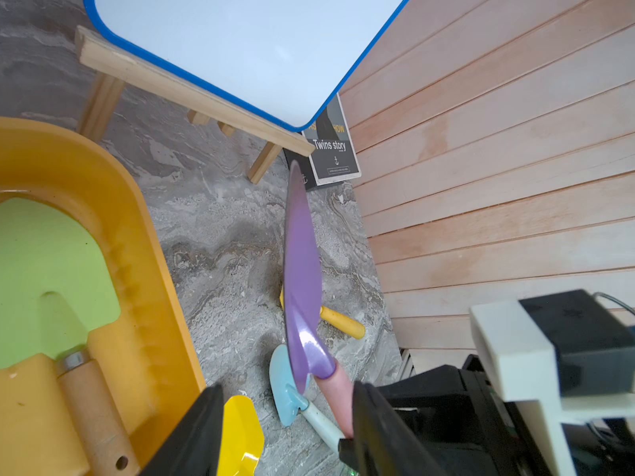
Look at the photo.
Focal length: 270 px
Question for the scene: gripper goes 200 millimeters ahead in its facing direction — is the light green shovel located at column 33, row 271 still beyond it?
No.
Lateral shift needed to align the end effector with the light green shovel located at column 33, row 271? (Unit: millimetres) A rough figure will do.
Left 166 millimeters.
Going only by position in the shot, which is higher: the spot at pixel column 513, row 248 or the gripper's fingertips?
The spot at pixel column 513, row 248.
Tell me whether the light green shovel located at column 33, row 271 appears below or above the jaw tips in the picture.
Above.
